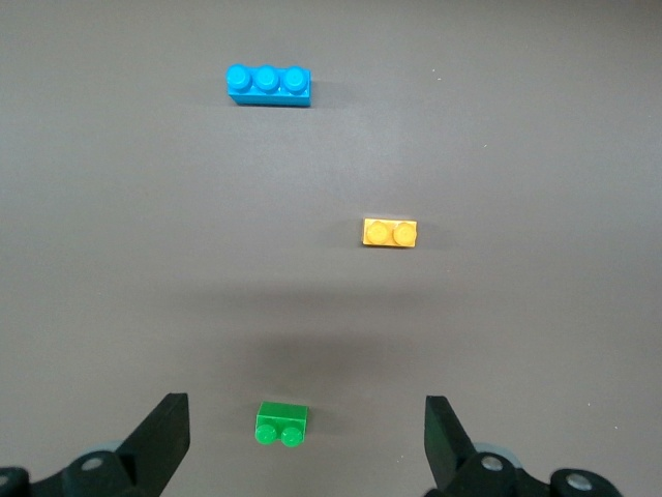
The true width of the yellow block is thirty-two millimetres.
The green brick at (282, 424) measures sixty-four millimetres across.
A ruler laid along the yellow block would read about sixty-four millimetres.
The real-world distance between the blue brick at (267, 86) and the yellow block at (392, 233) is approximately two hundred twenty millimetres.
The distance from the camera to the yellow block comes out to four hundred seventy-five millimetres.
